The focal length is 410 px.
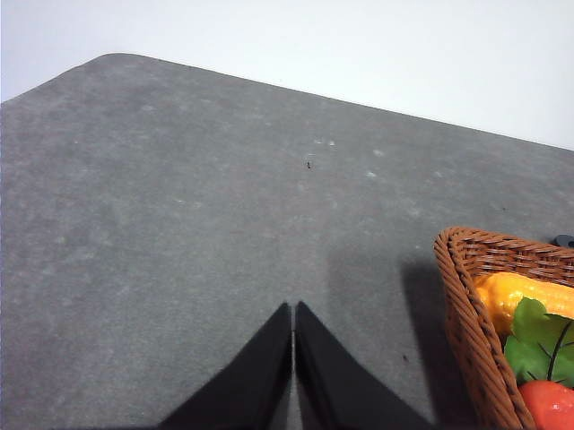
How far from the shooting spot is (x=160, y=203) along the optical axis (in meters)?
0.363

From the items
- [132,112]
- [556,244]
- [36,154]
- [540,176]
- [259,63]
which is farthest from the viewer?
[259,63]

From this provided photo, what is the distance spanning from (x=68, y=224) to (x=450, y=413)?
11.79 inches

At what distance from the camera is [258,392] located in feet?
0.255

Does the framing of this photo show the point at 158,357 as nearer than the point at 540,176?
Yes

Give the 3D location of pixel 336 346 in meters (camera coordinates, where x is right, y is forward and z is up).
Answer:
(0.009, 0.098, -0.032)

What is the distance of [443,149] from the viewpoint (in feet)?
2.080

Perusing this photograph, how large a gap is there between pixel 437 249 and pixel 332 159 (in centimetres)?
26.2

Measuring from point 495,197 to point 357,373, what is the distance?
501 millimetres

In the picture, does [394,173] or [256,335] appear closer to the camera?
[256,335]

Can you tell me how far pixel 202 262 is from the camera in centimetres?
31.2

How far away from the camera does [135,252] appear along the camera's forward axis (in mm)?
307

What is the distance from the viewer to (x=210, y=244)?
33.3 cm

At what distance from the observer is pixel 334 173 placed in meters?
0.485

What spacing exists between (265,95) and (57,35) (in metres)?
0.371

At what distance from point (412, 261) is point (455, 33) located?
478 mm

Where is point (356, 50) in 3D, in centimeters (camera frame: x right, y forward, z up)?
(9.8, 69.1, 27.7)

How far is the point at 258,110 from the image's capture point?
0.606 metres

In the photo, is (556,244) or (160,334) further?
(556,244)

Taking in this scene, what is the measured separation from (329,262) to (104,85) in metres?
0.422

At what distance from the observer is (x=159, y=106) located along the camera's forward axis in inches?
21.27

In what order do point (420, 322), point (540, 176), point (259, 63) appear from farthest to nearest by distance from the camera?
1. point (259, 63)
2. point (540, 176)
3. point (420, 322)

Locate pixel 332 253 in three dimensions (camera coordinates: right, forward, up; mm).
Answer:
(30, 356, -34)
